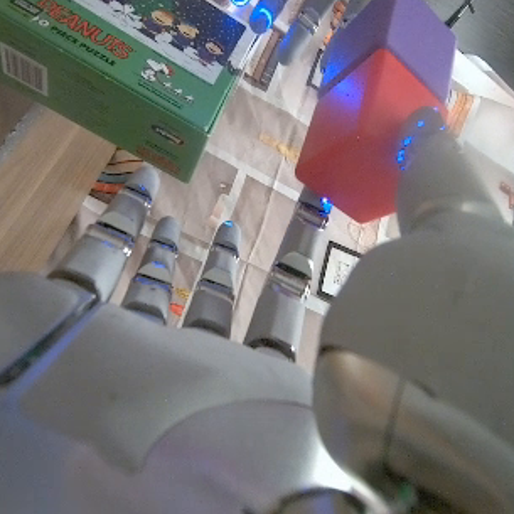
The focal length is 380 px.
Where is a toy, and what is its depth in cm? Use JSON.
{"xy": [378, 76], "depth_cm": 13.2}
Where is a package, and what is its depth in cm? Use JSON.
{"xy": [115, 46], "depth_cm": 25.5}
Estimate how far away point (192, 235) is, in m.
0.614
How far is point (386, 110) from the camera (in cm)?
12.9
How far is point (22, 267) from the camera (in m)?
0.463
